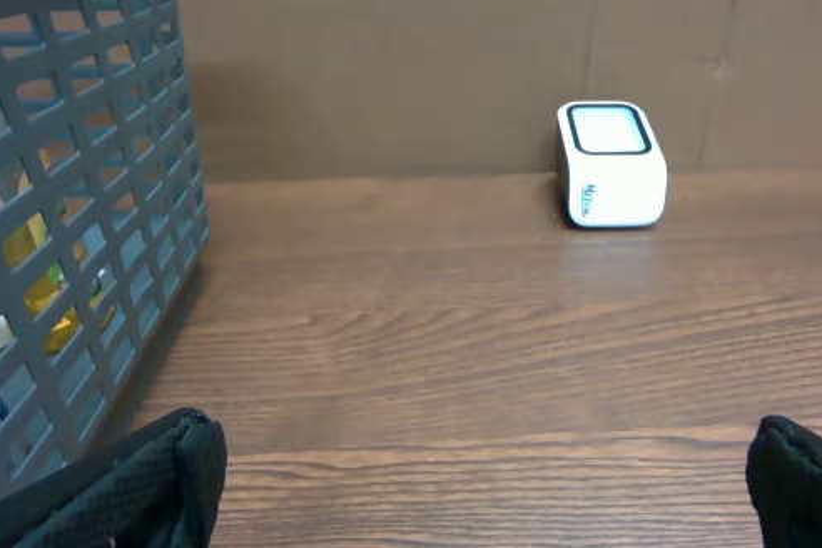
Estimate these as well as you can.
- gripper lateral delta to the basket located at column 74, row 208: Left: 7.3in
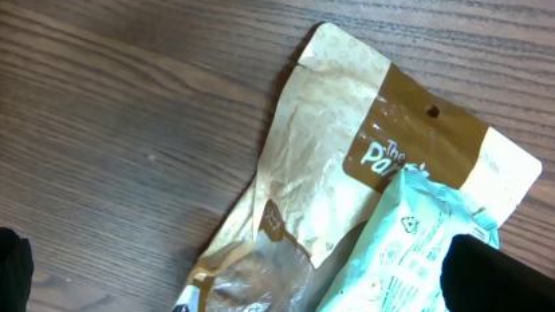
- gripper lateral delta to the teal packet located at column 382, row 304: Right: 3.0in
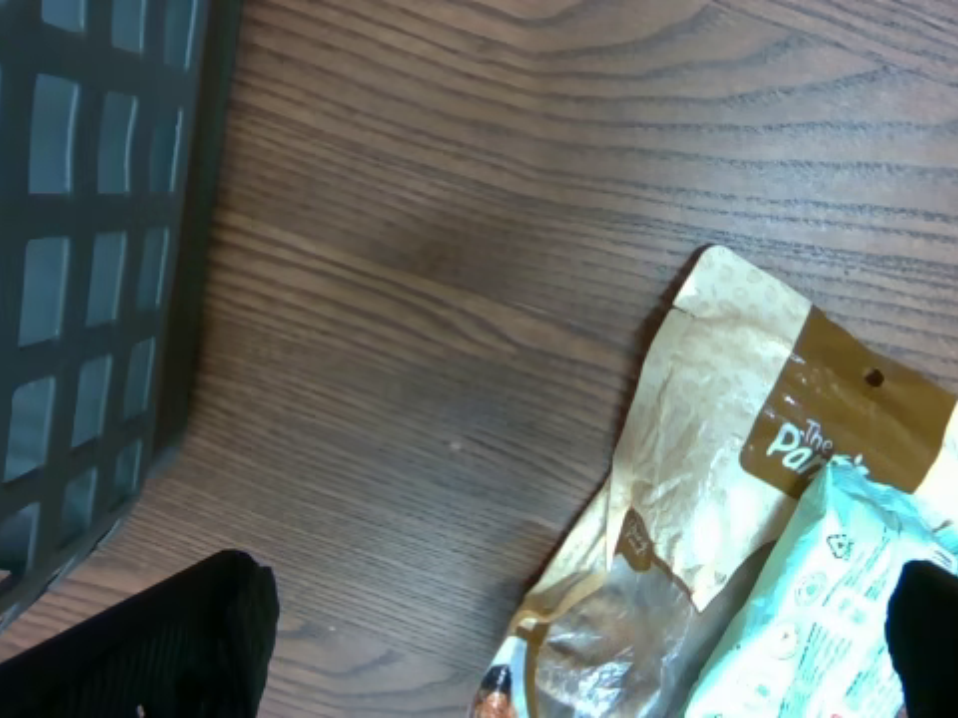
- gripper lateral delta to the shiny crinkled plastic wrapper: Right: 2.6in
